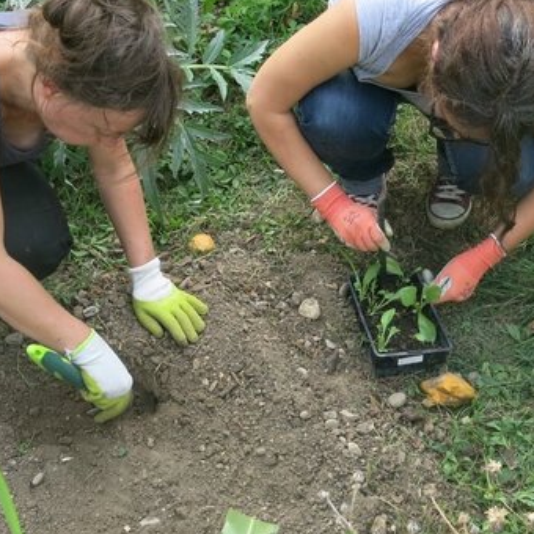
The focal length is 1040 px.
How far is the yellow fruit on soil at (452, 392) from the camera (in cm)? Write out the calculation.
Edges: (424, 402), (475, 389)
Real size: about 10.2 cm
Size in the image = sqrt((475 - 424)^2 + (402 - 389)^2) = 53 px
Depth = focal length * real size / size in the image = 1040 * 10.2 / 53 = 200.2 cm
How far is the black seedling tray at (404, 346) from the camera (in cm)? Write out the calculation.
Edges: (350, 278), (445, 363)
Real size: about 24.9 cm
Size in the image = sqrt((445 - 350)^2 + (363 - 278)^2) = 127 px
Depth = focal length * real size / size in the image = 1040 * 24.9 / 127 = 203.9 cm
